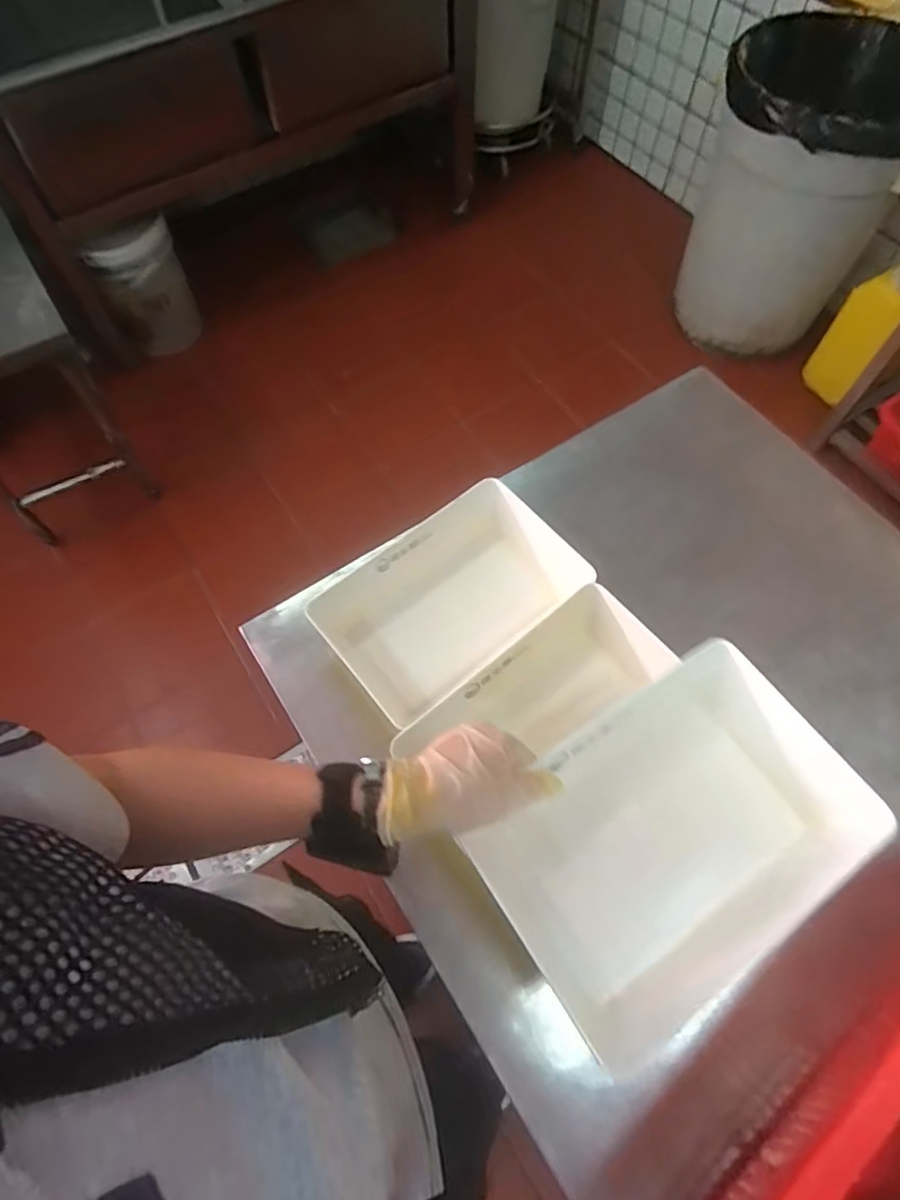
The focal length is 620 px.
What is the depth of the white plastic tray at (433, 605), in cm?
74.7
